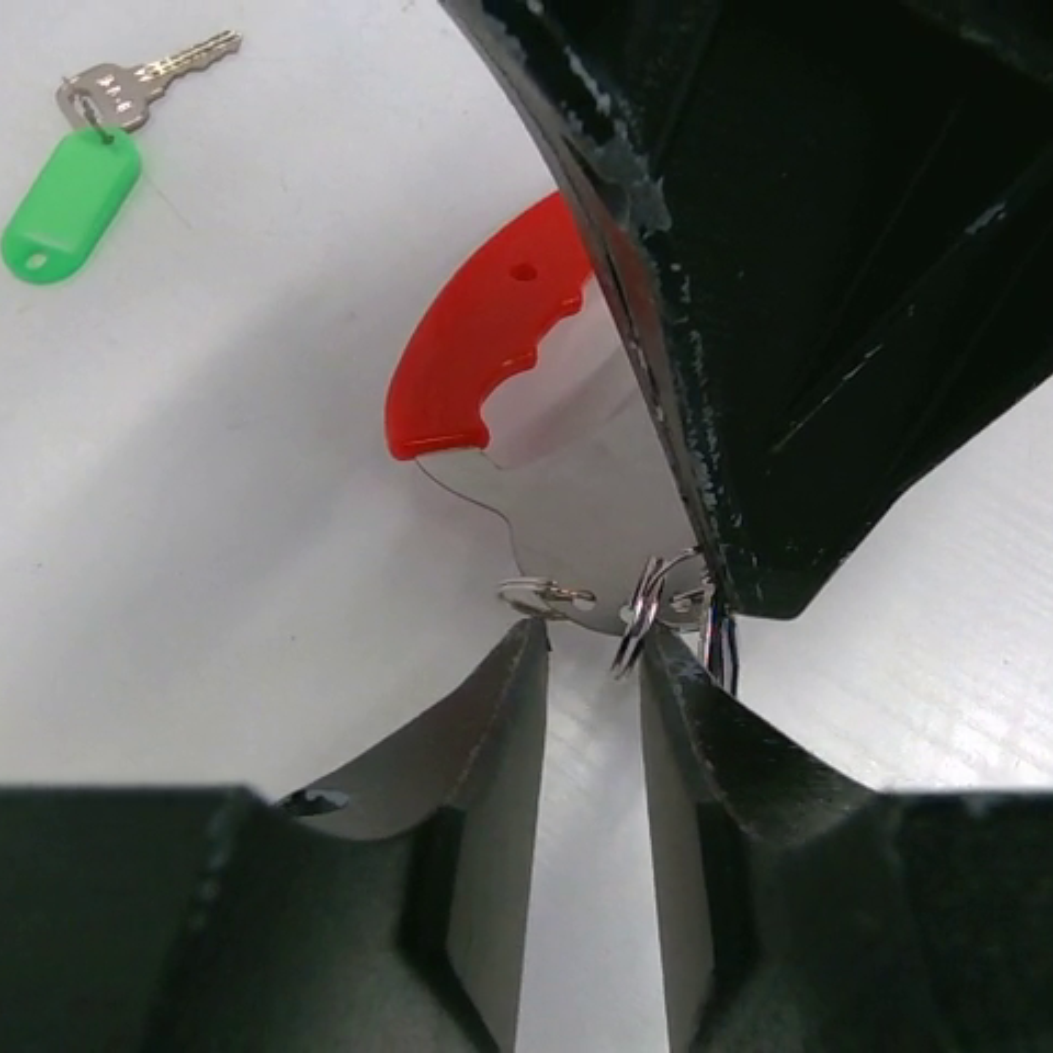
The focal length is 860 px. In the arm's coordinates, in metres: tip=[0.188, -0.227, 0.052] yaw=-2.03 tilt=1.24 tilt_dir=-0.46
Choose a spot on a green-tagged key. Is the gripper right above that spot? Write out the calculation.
Green-tagged key: at (69, 202)
Going straight down, the gripper lands at: (587, 686)
Gap right in the picture ≈ -0.137 m
Gap up in the picture ≈ 0.123 m
Picture right, in the arm's axes = (cos(yaw), sin(yaw)) = (cos(-2.03), sin(-2.03)) = (-0.443, -0.896)
Picture up, in the arm's axes = (-sin(yaw), cos(yaw)) = (0.896, -0.443)
Move = gap right · picture right + gap up · picture up = -0.137 · (-0.443, -0.896) + 0.123 · (0.896, -0.443) = (0.171, 0.068) m
Target = tip + move = (0.188, -0.227) + (0.171, 0.068) = (0.359, -0.159) m
Length of the move = √(0.171² + 0.068²) = 0.184 m
Lined up (within 0.02 m)? 0.184 ≥ 0.02, so no
